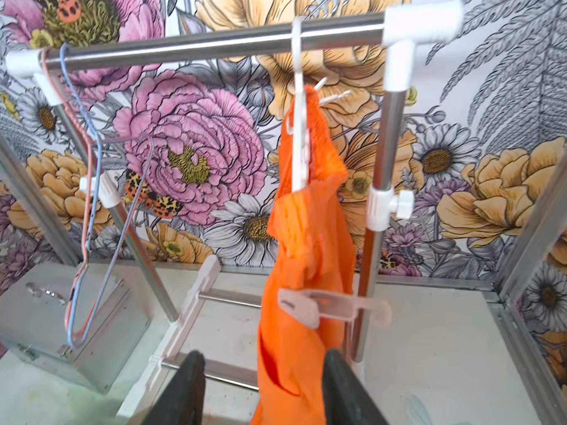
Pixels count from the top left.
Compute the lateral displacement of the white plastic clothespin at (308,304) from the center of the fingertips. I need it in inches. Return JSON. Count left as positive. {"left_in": -1.0}
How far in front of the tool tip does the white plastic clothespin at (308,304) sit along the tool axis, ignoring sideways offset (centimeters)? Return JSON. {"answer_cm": 5.9}
